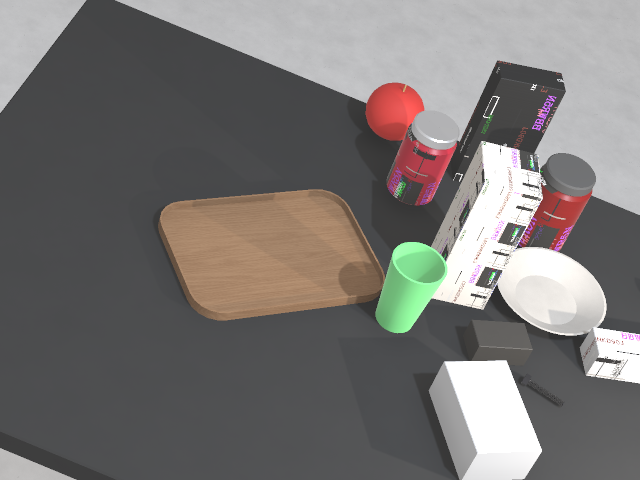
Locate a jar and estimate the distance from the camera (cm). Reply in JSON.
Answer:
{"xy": [423, 157], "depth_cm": 177.8}

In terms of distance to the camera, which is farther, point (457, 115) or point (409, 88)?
point (457, 115)

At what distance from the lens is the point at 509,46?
11.584 ft

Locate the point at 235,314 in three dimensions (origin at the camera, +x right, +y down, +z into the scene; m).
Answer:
(-0.094, 0.083, 1.619)

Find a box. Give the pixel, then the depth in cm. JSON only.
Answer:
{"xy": [486, 222], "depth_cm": 164.3}

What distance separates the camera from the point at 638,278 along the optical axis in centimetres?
186.4

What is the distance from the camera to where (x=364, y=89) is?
10.681 ft

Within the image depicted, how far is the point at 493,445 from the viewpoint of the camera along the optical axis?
152.8 cm

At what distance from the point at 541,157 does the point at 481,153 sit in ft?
5.419

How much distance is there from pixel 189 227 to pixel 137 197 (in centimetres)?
7.4

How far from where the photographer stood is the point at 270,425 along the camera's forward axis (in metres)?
1.535

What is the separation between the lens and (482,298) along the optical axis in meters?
1.731

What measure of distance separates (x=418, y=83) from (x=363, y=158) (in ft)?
4.853

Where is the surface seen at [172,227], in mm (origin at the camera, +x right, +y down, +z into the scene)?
(-172, -15, 1694)

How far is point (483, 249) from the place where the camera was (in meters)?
1.673

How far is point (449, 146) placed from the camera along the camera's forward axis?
1.774 meters

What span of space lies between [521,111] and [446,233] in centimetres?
20.9

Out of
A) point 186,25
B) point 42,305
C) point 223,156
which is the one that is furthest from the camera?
point 186,25
